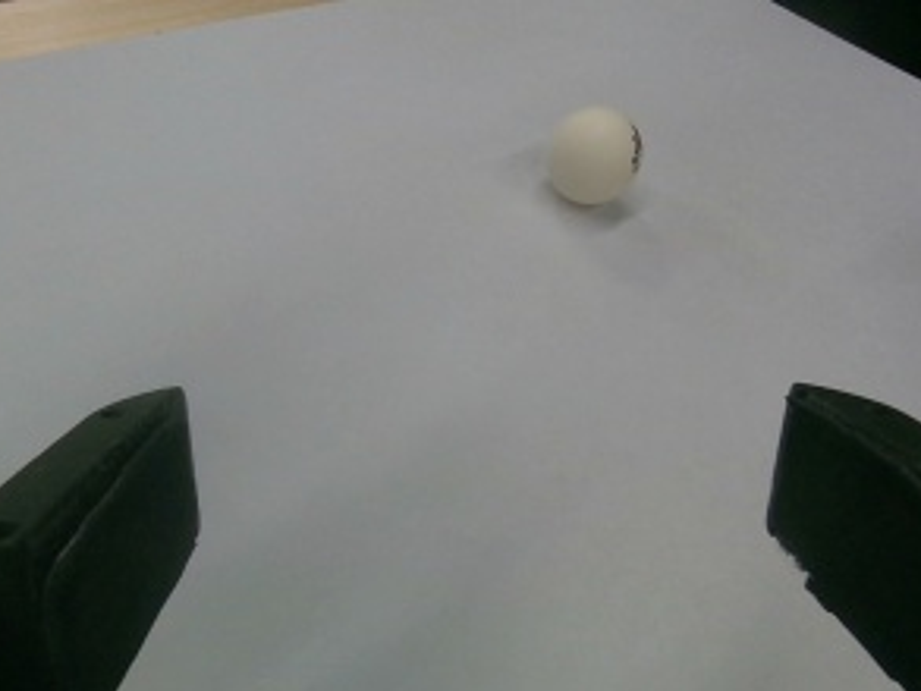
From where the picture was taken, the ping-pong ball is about 27.1 centimetres away.
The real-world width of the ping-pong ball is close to 3.5 centimetres.
